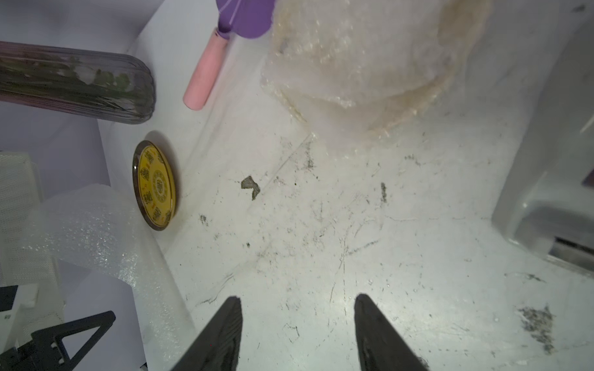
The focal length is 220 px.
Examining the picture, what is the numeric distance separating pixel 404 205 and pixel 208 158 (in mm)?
272

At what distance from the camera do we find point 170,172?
14.71 inches

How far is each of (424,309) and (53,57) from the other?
53.5cm

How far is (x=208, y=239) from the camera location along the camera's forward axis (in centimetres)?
35.3

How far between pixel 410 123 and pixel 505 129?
5.5 centimetres

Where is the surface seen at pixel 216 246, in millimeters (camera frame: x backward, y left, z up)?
(-342, 127, -90)

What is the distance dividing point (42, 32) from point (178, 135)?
278mm

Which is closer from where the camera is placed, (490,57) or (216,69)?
(490,57)

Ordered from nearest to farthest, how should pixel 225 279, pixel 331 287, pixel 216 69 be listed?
pixel 331 287 → pixel 216 69 → pixel 225 279

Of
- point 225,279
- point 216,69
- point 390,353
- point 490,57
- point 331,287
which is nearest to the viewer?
point 390,353

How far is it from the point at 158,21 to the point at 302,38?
0.348 metres

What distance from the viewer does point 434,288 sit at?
0.173 meters

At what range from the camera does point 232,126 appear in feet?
0.953

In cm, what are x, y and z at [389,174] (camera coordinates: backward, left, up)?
(-18.3, -7.6, 0.9)

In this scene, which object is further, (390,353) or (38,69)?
(38,69)

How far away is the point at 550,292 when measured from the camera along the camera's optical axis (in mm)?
136

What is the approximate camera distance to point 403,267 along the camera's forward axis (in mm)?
184

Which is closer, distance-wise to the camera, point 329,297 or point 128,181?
point 329,297

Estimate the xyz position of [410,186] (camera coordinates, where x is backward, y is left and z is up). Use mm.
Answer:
(-175, -90, -1)

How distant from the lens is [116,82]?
0.339m

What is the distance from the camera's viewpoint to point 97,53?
0.332 m

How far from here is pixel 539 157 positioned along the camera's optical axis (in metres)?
0.116

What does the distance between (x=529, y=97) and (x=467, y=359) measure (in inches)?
6.88
